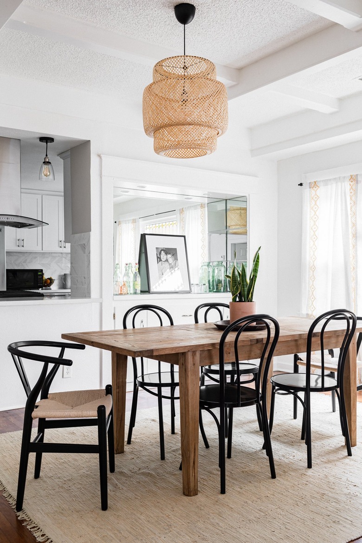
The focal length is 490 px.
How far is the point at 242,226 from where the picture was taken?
5465mm

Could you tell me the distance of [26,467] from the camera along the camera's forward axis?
220 cm

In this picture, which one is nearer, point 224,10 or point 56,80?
point 224,10

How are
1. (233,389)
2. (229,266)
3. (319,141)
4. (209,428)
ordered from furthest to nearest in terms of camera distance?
(229,266) → (319,141) → (209,428) → (233,389)

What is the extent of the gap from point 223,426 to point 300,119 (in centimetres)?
345

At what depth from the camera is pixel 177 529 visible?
2033mm

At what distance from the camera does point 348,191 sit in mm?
4789

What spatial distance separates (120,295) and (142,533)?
2.71m

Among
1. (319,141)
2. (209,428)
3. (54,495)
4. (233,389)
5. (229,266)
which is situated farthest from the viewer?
(229,266)

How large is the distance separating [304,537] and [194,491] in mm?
570

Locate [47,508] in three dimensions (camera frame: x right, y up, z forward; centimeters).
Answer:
(-60, -107, 221)

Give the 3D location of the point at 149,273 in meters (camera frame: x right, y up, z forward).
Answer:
(-0.33, -0.02, 5.16)

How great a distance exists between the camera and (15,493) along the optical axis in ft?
7.74

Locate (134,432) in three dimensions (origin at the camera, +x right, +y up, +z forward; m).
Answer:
(-0.32, -1.10, 3.34)

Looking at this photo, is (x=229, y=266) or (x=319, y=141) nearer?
(x=319, y=141)

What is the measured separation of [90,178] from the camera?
431 centimetres

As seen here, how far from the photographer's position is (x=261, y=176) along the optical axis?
5.45 metres

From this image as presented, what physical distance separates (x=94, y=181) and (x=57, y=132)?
0.51 m

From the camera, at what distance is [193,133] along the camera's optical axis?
2.71 meters

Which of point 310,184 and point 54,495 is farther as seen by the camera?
point 310,184

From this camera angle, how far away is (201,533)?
201 cm

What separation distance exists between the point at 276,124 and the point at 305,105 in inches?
30.1

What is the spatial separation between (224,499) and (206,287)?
334 centimetres
